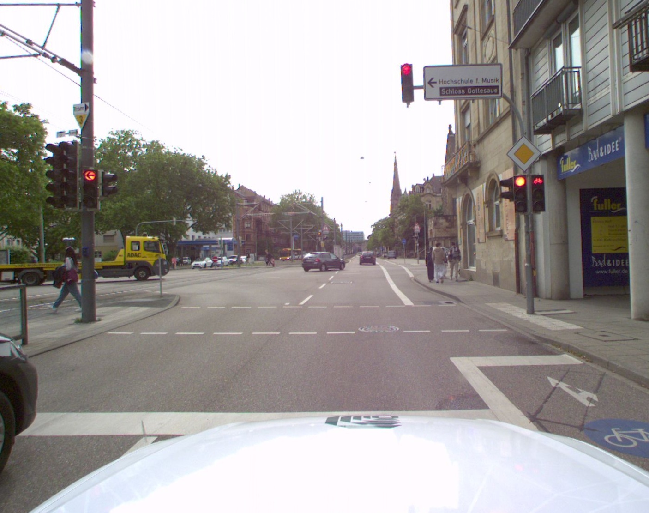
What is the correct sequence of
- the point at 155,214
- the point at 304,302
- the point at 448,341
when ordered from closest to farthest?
1. the point at 448,341
2. the point at 304,302
3. the point at 155,214

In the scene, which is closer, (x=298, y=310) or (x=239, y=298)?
(x=298, y=310)

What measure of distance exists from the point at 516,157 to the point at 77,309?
450 inches

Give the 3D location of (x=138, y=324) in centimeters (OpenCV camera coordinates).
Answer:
(-377, 137, 946)

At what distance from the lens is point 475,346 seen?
664cm

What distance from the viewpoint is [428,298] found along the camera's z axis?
13915mm

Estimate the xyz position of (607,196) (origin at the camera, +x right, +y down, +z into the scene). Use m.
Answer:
(7.73, -1.60, 11.70)

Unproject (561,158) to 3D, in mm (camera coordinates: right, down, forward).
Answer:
(6200, -2520, 11223)

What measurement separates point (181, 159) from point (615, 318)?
69937 mm

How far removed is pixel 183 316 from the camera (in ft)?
35.2

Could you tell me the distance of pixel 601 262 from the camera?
11724 millimetres

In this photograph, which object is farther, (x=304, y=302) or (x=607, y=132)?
(x=304, y=302)

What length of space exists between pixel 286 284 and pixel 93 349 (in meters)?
14.2

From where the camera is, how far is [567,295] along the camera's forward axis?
11.6 meters

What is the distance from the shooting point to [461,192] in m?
20.5

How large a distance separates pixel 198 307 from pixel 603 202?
11407mm

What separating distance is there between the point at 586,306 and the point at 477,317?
2888mm

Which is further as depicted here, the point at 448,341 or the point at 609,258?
the point at 609,258

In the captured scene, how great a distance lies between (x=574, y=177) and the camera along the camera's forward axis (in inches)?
461

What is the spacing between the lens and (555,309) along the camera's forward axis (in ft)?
33.1

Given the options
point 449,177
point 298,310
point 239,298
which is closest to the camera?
point 298,310

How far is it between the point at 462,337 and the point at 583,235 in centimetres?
683

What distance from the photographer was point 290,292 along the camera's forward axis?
16906 mm
